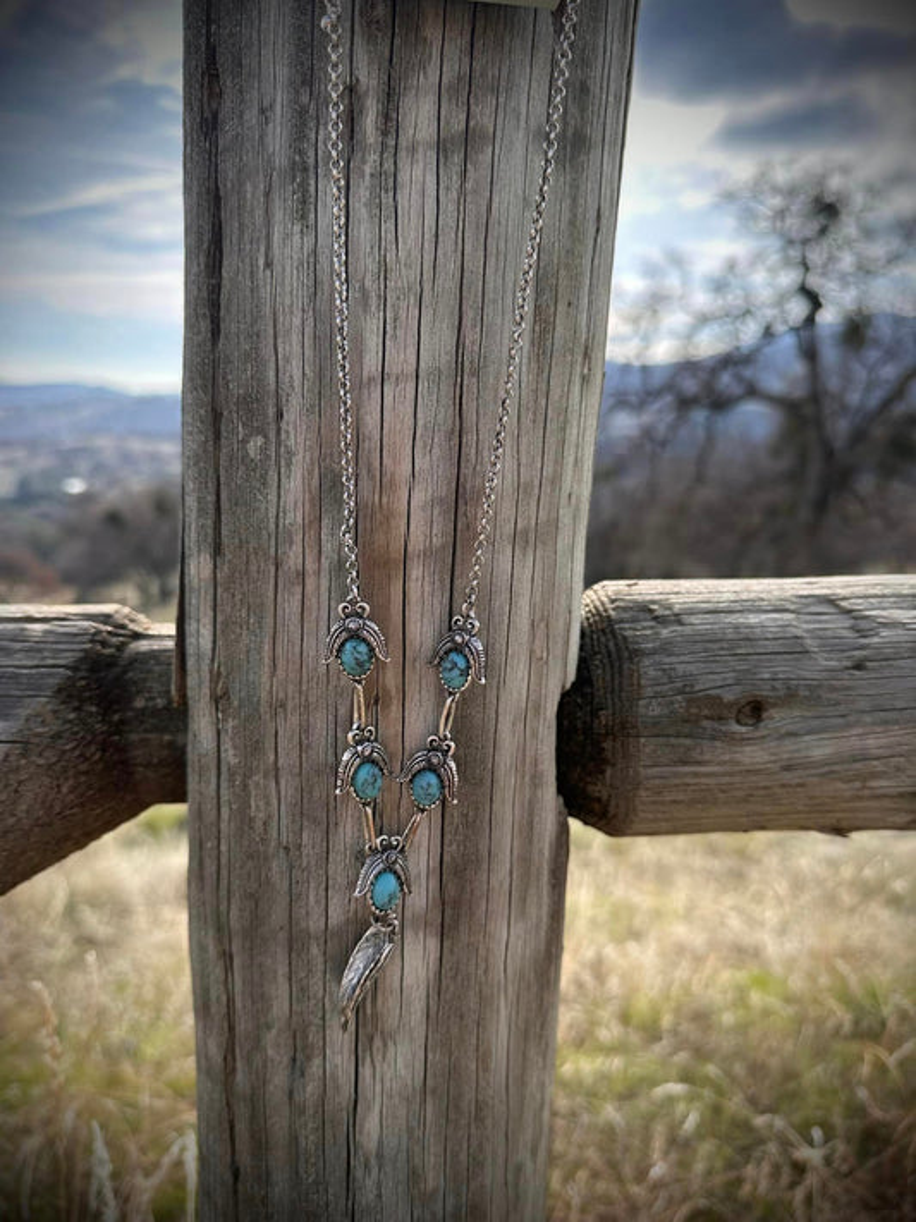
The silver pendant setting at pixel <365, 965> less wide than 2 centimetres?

yes

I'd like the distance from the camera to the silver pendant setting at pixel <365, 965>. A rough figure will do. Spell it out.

thirty-three centimetres

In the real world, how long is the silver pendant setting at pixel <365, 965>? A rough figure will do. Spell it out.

three centimetres

